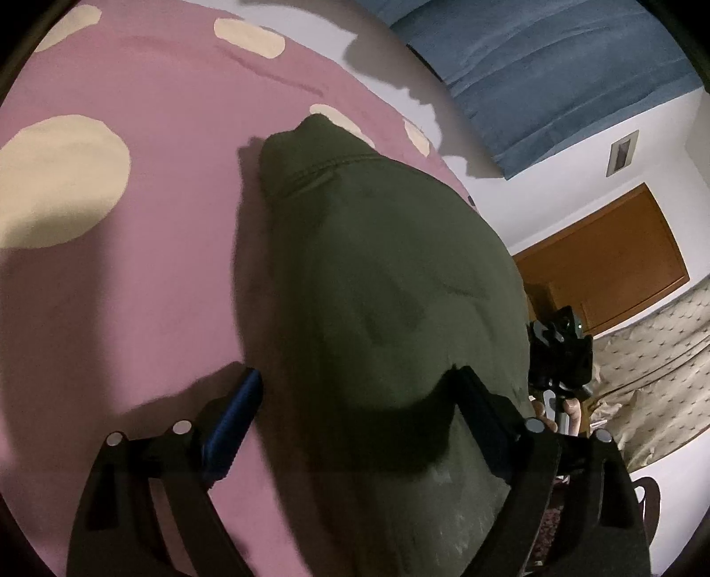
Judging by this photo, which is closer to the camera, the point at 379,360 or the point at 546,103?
the point at 379,360

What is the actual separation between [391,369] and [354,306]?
28 mm

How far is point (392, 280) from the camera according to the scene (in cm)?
11.4

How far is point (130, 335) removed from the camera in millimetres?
75

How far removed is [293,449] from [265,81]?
0.31 meters

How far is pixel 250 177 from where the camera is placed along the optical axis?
148 millimetres

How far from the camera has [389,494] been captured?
8.3 centimetres

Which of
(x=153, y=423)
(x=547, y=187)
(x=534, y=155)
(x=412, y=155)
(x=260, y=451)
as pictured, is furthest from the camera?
(x=547, y=187)

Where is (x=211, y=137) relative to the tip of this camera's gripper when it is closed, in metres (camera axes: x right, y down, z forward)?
(-0.093, -0.137, 0.003)

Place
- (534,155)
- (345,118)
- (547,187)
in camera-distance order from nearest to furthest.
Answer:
(345,118), (534,155), (547,187)

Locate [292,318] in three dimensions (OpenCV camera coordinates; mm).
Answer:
(-29, 9, 120)

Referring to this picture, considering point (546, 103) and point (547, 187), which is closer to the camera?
point (546, 103)

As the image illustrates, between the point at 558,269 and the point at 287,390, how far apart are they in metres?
2.13

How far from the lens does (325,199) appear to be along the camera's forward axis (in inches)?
4.88

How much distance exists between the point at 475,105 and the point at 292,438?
2.748 ft

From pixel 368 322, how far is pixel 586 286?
209.5cm

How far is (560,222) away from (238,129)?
223.2 cm

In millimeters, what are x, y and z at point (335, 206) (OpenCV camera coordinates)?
(-10, -43, 122)

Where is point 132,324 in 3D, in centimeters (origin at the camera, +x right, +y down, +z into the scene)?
(-8.4, 1.0, 7.7)

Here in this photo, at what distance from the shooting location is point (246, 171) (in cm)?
14.7

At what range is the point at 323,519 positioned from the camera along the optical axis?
0.10 metres

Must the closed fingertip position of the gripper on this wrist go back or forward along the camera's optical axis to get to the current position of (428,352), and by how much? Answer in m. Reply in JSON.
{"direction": "back", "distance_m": 0.025}

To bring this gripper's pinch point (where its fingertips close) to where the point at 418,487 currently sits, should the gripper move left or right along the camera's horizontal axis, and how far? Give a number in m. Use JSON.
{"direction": "right", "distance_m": 0.024}

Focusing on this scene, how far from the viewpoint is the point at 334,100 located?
288mm

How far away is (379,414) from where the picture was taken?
0.310ft

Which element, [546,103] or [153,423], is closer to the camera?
[153,423]

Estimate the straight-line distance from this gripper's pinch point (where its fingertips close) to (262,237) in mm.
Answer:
86
